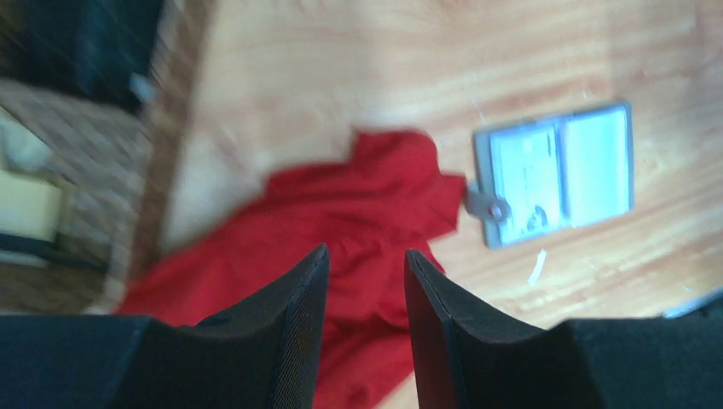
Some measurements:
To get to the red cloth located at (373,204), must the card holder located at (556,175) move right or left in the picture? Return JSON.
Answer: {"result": "left"}
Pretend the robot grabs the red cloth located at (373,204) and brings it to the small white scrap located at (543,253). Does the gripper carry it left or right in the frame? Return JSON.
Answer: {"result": "right"}
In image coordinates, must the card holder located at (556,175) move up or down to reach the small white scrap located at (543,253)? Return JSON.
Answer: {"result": "down"}
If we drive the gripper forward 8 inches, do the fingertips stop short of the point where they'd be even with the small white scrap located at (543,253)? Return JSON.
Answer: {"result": false}
